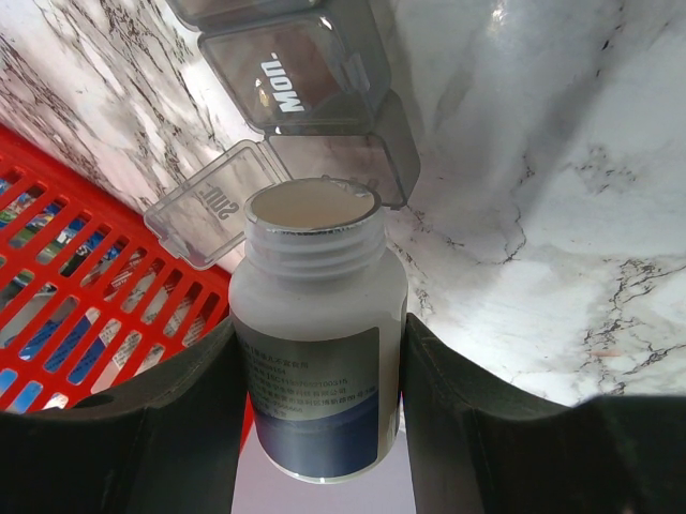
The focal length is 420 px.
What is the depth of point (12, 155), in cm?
25.8
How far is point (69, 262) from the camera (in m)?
0.266
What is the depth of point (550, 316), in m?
0.170
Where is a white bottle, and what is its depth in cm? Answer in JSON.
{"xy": [317, 293], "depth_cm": 10.1}
